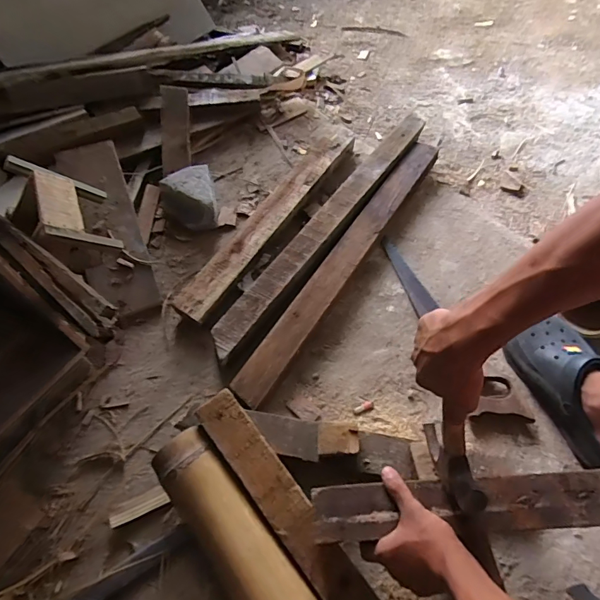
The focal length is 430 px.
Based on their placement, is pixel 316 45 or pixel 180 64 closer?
pixel 180 64

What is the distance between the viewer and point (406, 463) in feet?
2.032

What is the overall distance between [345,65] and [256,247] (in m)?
0.788

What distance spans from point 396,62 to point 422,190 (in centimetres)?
57.4

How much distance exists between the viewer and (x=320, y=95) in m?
1.184

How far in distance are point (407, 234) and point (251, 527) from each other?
619mm

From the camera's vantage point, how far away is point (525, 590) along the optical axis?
0.565 meters

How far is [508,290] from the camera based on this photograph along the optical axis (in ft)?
1.146

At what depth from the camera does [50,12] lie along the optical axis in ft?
3.715

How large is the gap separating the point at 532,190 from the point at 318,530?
0.889m

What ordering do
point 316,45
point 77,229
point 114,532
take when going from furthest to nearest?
1. point 316,45
2. point 77,229
3. point 114,532

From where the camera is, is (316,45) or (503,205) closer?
(503,205)

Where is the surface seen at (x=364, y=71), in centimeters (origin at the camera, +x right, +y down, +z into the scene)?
(19.0, -67.8, 127.4)

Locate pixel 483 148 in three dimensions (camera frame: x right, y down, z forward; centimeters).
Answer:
(46.6, -38.6, 109.1)

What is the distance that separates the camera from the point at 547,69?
1.285 m

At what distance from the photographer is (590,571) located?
1.884 feet

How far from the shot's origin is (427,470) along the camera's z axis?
573mm

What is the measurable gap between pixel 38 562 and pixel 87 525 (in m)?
0.072

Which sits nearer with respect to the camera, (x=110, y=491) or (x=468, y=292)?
(x=110, y=491)

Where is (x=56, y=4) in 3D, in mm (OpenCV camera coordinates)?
(-641, -777, 1129)

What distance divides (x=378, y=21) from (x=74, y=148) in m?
1.069

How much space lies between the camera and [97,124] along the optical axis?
947 mm

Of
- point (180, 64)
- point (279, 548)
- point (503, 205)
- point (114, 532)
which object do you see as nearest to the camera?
point (279, 548)
